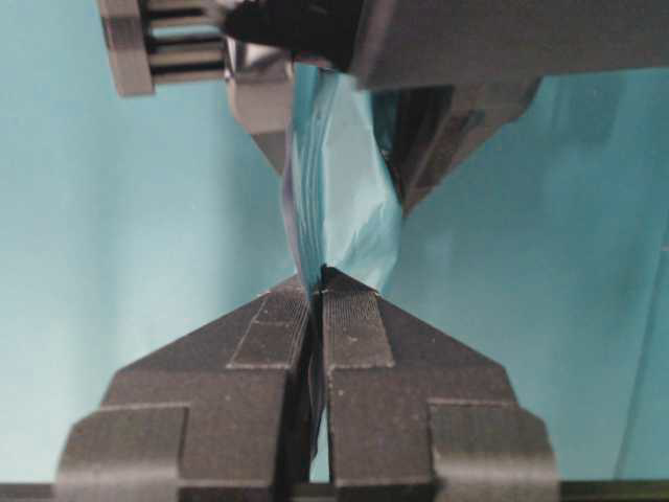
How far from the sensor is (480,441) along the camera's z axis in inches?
3.05

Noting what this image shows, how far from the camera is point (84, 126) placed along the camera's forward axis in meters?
0.269

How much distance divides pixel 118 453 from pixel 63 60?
0.222 meters

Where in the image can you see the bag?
(340, 188)

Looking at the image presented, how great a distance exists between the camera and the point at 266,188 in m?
0.277

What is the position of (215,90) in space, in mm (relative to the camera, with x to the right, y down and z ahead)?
(-45, -66, 264)

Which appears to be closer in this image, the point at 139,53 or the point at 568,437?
the point at 139,53

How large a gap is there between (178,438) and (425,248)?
21.5 cm

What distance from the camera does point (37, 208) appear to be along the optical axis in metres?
0.280

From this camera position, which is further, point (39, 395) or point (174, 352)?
point (39, 395)

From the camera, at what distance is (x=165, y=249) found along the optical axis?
286 mm

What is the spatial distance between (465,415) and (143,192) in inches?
8.81

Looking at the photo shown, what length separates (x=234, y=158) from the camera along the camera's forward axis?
0.895 feet

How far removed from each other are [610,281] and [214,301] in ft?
0.556

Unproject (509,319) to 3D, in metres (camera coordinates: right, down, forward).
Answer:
(0.078, 0.025, 0.295)

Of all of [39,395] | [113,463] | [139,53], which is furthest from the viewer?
[39,395]

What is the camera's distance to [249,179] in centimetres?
27.6

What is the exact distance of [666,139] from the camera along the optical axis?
26.9cm
